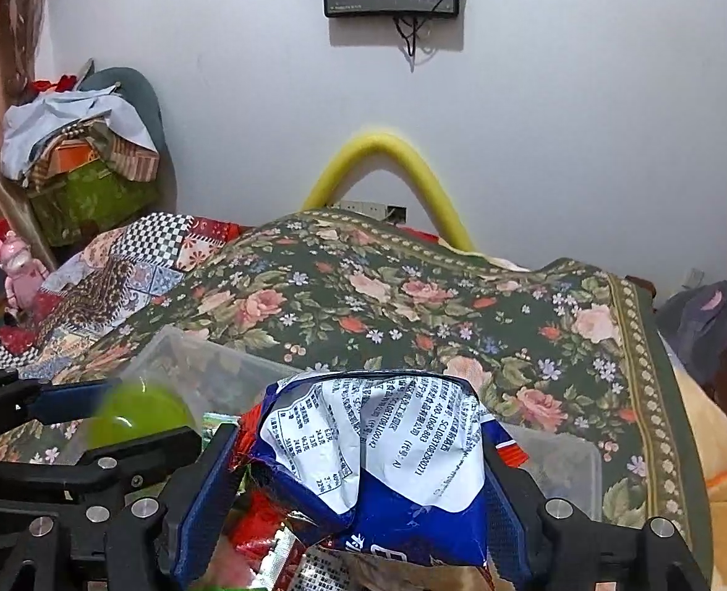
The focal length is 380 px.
Find the depth of the surface at 572,107.
Answer: 94.5 centimetres
Determine whether the surface at 470,369 is located at a distance greater than 10 centimetres from the camera.
Answer: yep
Estimate the distance between the camera and the surface at 149,523.
Answer: 5.8 centimetres
Compare the depth of the surface at 214,304 and the surface at 591,146. Which is farther?
Answer: the surface at 591,146
